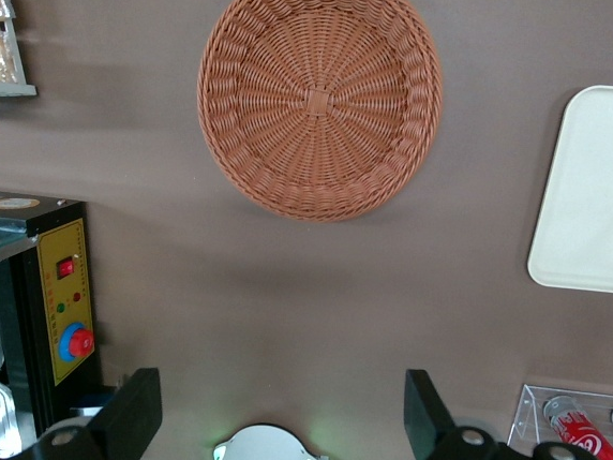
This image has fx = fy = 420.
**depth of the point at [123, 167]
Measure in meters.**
about 0.612 m

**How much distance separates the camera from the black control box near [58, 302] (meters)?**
about 0.591 m

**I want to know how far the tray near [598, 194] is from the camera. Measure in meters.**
about 0.538 m

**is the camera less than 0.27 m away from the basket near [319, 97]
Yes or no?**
no

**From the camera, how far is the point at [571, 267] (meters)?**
about 0.569 m

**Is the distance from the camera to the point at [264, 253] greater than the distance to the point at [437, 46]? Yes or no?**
yes

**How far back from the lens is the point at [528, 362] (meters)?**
about 0.618 m

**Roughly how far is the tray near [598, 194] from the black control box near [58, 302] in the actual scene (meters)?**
about 0.754 m

